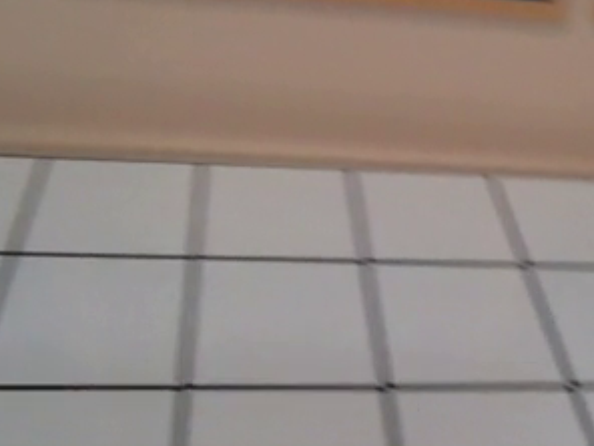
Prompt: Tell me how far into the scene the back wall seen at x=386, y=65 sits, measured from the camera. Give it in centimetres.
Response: ~55.0 cm

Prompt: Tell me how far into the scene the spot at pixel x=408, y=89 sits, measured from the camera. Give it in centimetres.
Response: ~56.0 cm

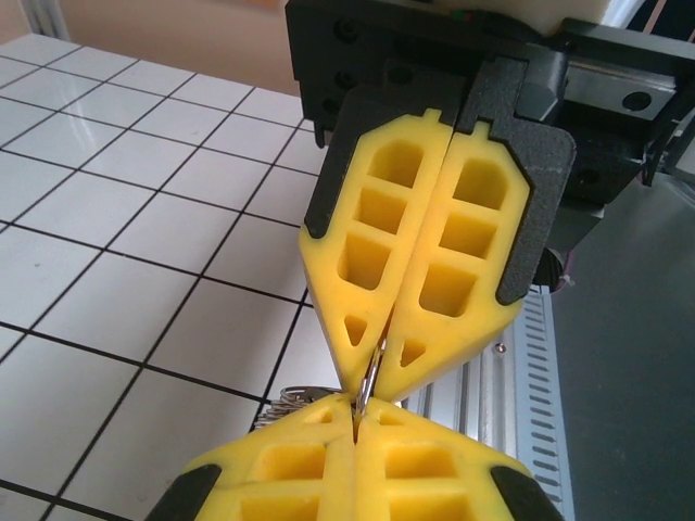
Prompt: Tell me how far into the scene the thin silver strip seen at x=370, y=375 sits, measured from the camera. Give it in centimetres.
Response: ~9.1 cm

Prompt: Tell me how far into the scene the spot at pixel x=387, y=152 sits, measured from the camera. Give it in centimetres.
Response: ~9.9 cm

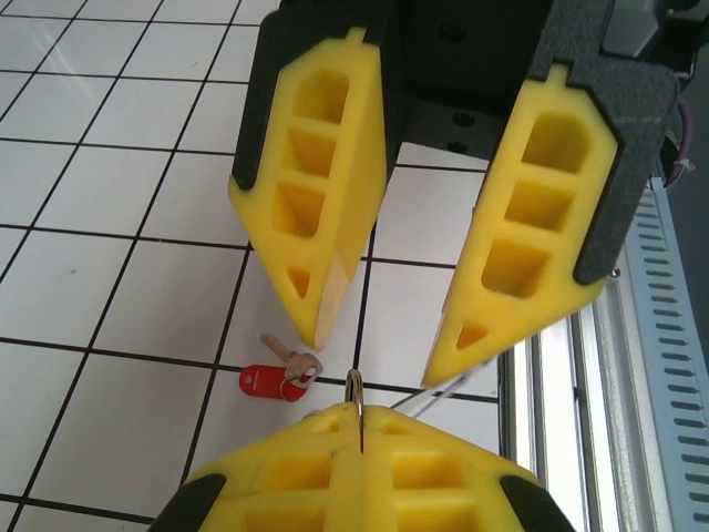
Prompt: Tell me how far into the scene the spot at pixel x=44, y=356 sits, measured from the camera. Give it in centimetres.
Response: ~32.4 cm

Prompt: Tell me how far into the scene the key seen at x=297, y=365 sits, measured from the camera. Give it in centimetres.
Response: ~30.9 cm

